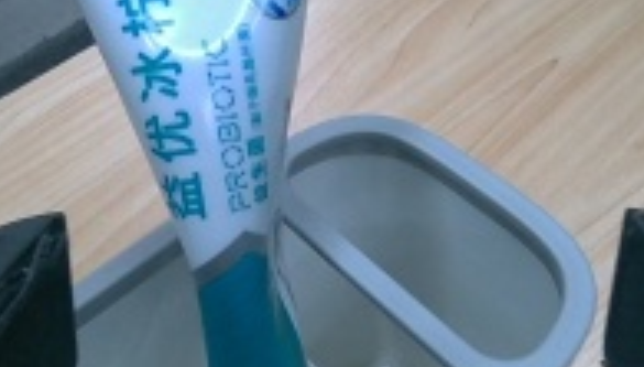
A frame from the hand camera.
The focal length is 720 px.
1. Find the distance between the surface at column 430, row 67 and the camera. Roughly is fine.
approximately 35 centimetres
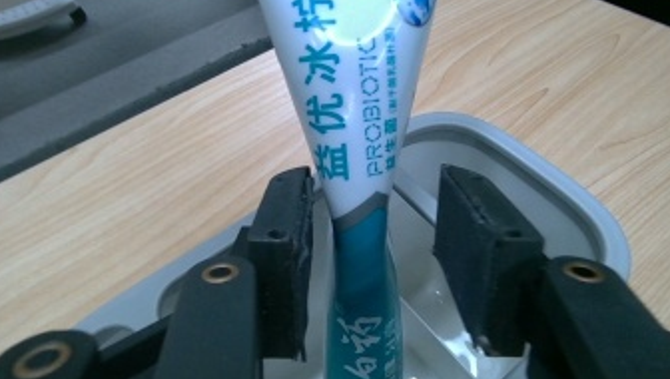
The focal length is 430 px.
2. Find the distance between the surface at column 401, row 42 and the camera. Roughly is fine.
approximately 7 centimetres
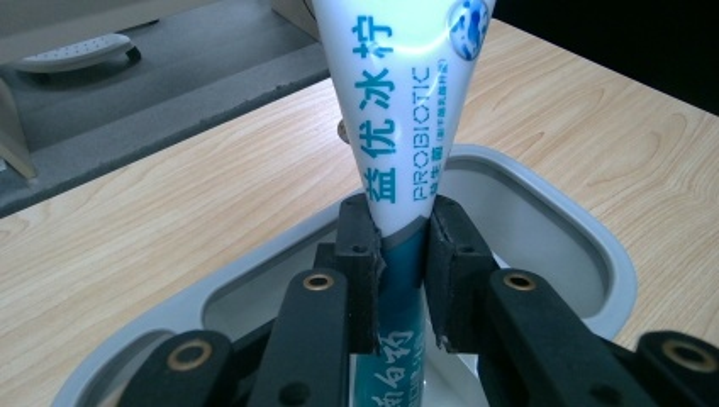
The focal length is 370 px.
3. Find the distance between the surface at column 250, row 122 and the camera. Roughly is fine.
approximately 32 centimetres
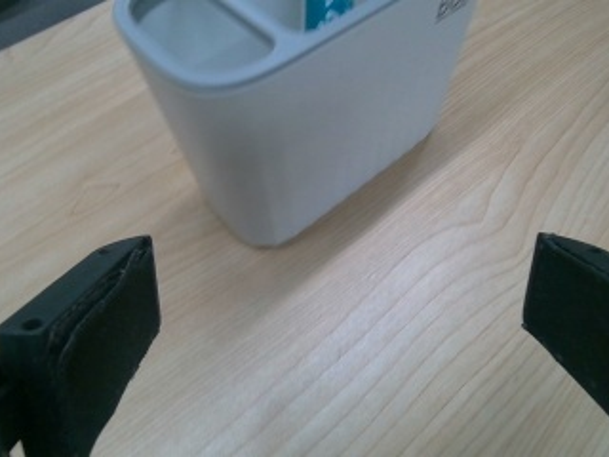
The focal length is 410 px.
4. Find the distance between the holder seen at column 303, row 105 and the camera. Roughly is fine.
approximately 15 centimetres
